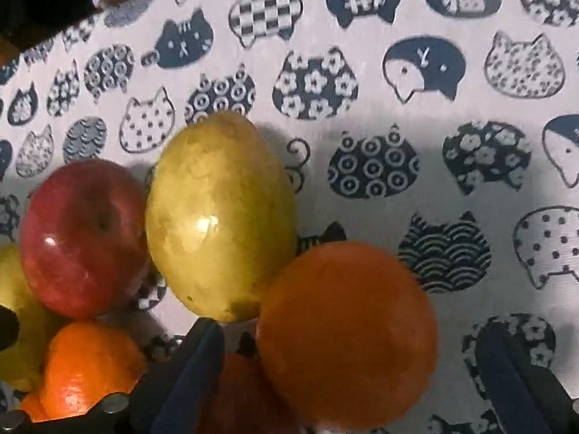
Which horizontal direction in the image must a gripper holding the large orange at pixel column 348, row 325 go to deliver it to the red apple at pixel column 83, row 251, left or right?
left

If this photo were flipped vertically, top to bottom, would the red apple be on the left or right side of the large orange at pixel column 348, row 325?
left

